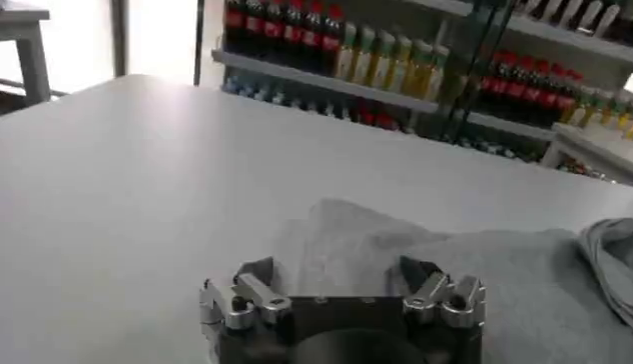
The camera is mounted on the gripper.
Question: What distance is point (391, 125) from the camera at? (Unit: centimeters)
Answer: Roughly 135.0 cm.

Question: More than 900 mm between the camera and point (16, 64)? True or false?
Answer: true

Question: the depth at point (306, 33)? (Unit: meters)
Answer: Looks like 1.200 m.

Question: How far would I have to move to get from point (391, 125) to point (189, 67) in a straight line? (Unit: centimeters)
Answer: ~119.4 cm

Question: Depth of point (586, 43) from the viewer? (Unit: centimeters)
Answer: Looks like 121.8 cm.

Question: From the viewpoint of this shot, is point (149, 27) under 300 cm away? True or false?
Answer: true

